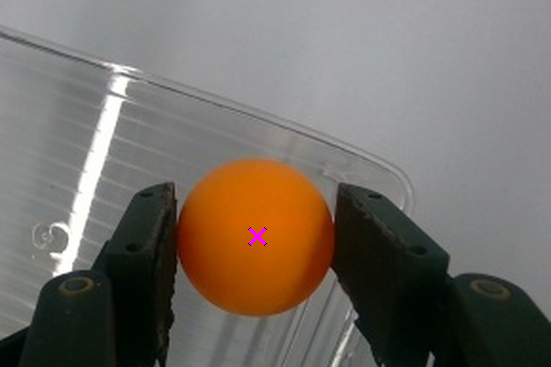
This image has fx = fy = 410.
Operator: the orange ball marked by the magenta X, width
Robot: 3.2 centimetres
